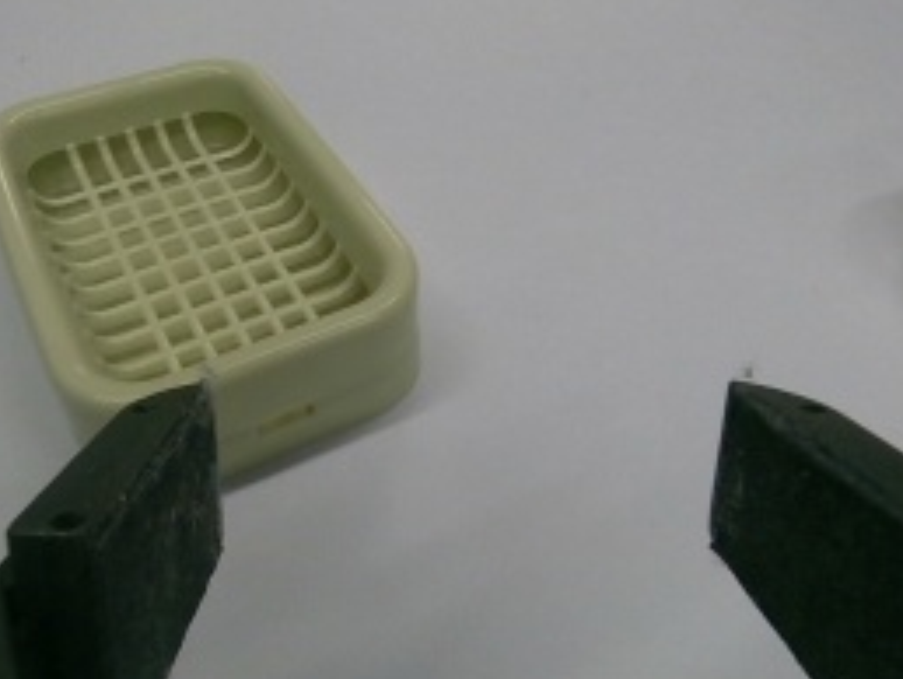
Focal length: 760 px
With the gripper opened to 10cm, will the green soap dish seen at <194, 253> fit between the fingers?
Yes.
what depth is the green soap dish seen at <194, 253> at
19.7cm.
